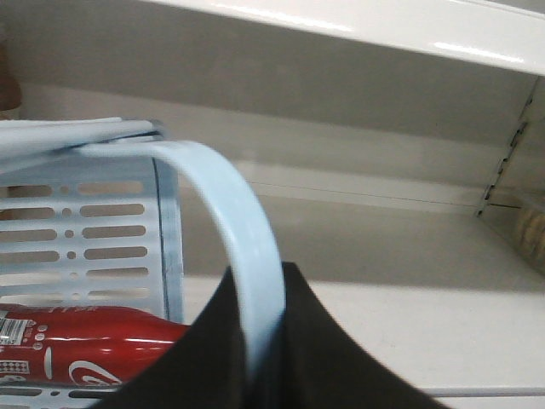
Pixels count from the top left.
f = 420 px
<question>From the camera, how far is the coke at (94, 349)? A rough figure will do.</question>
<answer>~24 cm</answer>
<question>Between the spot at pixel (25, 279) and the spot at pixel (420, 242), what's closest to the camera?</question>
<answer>the spot at pixel (25, 279)</answer>
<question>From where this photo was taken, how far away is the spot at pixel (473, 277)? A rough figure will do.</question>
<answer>~53 cm</answer>
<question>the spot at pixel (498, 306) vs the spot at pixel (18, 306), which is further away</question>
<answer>the spot at pixel (498, 306)</answer>
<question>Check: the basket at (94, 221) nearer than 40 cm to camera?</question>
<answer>yes</answer>
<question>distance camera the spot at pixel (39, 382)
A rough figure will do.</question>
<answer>~24 cm</answer>
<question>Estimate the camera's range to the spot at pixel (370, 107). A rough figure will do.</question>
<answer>~60 cm</answer>
